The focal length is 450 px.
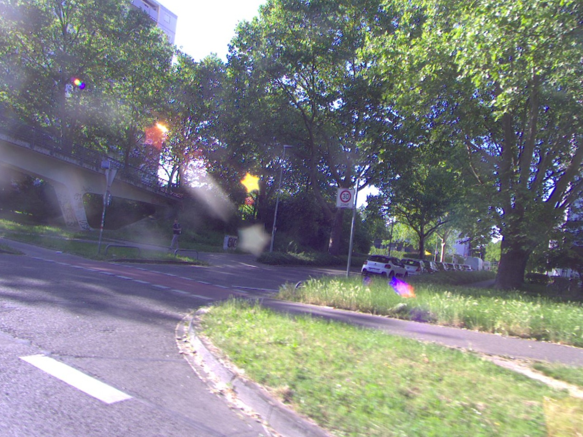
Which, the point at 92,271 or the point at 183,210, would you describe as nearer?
the point at 92,271

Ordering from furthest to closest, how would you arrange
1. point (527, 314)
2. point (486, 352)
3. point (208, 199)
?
point (208, 199), point (527, 314), point (486, 352)

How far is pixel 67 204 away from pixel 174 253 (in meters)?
14.1

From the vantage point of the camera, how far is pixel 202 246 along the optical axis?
2980 centimetres

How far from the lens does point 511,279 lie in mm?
20485

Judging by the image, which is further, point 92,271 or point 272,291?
point 272,291

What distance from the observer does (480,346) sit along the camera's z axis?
7.24 meters

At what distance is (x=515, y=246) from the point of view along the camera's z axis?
67.2 feet

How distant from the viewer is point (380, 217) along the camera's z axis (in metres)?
63.0

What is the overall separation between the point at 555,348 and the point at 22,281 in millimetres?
10021

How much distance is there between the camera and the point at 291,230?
42.5m

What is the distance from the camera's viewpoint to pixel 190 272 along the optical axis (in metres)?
15.7

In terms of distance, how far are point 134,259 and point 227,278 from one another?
4.12 m

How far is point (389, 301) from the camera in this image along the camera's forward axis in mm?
10249

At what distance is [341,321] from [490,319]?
11.1ft

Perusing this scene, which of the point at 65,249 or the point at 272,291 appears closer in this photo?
the point at 272,291

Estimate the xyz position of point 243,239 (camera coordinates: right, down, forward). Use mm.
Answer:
(-4201, 1805, 39266)

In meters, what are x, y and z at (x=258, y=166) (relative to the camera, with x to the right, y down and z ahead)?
(-2.72, -4.10, 36.96)

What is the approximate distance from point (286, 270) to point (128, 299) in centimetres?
1555

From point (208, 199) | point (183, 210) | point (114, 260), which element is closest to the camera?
point (114, 260)

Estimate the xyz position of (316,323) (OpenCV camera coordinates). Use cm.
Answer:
(43, 175, 764)

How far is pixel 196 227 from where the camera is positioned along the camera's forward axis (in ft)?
119

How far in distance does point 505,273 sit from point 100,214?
104 feet
